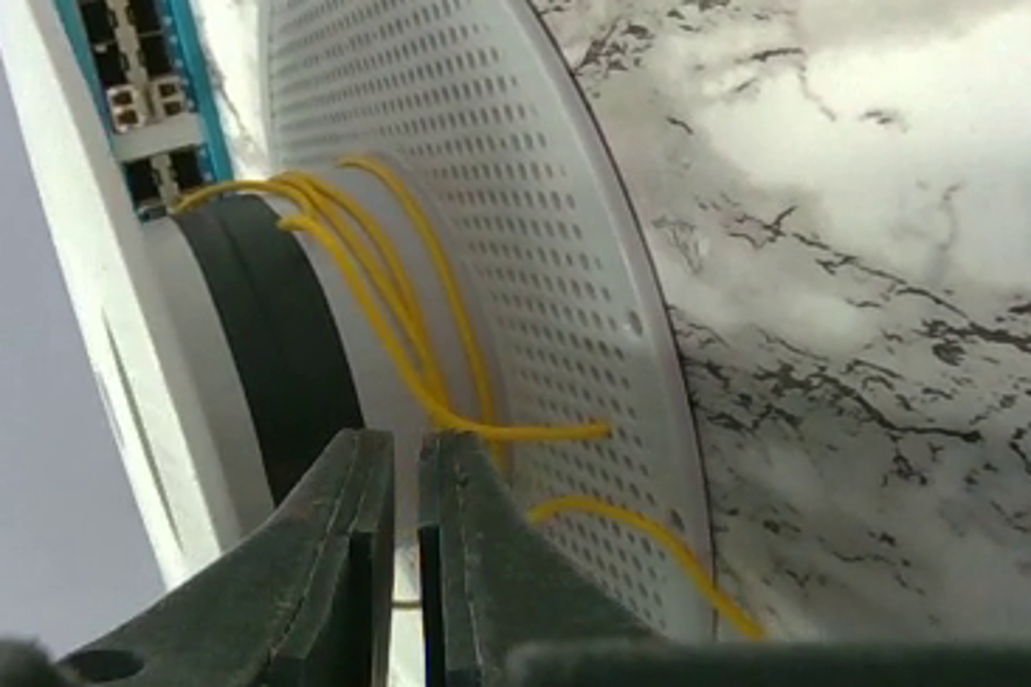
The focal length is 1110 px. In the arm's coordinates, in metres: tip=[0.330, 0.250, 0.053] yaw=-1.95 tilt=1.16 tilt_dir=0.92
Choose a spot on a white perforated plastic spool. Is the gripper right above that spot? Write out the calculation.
White perforated plastic spool: pixel (407, 49)
Going straight down, the gripper lands at: (634, 384)
Gap right in the picture ≈ -0.080 m
Gap up in the picture ≈ 0.022 m
Picture right, in the arm's axes = (cos(yaw), sin(yaw)) = (cos(-1.95), sin(-1.95)) = (-0.370, -0.929)
Picture up, in the arm's axes = (-sin(yaw), cos(yaw)) = (0.929, -0.370)
Move = gap right × picture right + gap up × picture up = -0.080 × (-0.370, -0.929) + 0.022 × (0.929, -0.370) = (0.050, 0.066) m
New position = tip + move = (0.330, 0.250) + (0.050, 0.066) = (0.380, 0.316) m
Distance to move = √(0.050² + 0.066²) = 0.083 m
Lined up (within 0.02 m)? 0.083 ≥ 0.02, so no
